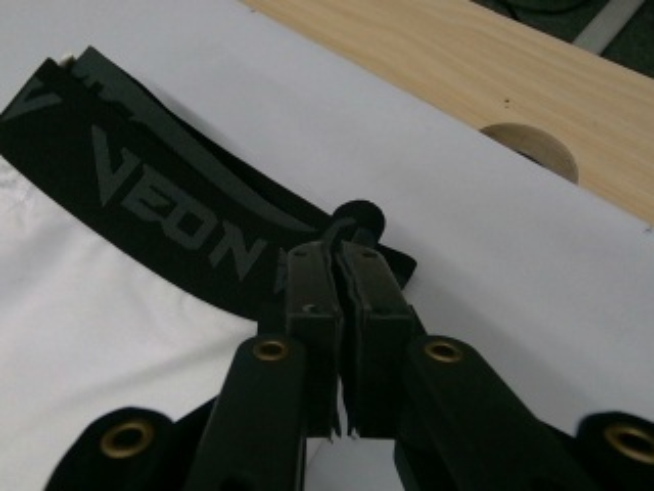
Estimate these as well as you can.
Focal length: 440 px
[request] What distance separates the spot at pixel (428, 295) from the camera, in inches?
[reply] about 6.0 in
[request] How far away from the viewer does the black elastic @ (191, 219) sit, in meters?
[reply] about 0.139 m
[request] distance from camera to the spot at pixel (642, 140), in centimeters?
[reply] about 20.9 cm
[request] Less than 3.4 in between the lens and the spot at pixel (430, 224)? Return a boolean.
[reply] false
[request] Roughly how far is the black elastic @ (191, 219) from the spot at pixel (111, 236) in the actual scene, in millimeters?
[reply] about 26 mm
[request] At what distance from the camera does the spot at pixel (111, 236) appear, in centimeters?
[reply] about 13.6 cm
